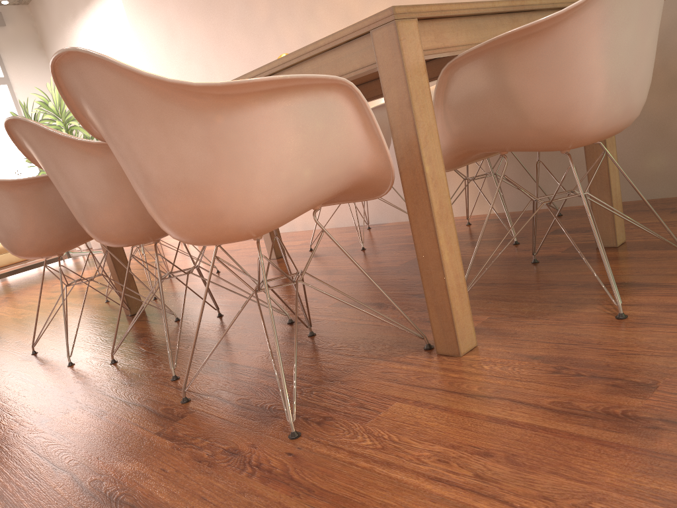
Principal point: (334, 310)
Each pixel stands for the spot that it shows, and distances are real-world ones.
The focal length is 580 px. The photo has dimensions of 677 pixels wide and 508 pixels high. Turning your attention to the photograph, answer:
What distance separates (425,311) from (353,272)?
0.84m

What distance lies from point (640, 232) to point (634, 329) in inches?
37.2

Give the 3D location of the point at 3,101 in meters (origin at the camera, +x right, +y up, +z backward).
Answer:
(-4.55, 2.88, -8.03)

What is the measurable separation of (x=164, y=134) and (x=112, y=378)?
1.10 meters

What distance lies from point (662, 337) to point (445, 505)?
711 millimetres

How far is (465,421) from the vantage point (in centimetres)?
114

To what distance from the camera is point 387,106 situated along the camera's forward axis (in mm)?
1331

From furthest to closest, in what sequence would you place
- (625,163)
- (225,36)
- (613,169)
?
(225,36) → (625,163) → (613,169)

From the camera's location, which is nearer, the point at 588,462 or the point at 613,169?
the point at 588,462

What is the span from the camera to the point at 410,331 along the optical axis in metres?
1.53

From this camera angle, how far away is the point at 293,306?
2324 millimetres

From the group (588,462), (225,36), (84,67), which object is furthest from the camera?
(225,36)

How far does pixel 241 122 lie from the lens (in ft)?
3.71

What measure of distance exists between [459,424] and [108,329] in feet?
6.80

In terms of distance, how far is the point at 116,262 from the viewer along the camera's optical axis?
2.87 meters

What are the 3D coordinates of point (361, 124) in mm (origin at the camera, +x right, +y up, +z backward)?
(62, 413, -1297)

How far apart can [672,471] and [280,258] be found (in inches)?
110

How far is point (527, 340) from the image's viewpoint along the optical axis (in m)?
1.45

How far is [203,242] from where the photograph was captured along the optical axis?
132cm

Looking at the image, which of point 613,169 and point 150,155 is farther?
point 613,169

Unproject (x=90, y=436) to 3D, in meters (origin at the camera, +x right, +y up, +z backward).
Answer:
(-0.64, -0.33, -1.54)

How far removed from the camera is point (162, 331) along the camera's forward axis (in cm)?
246
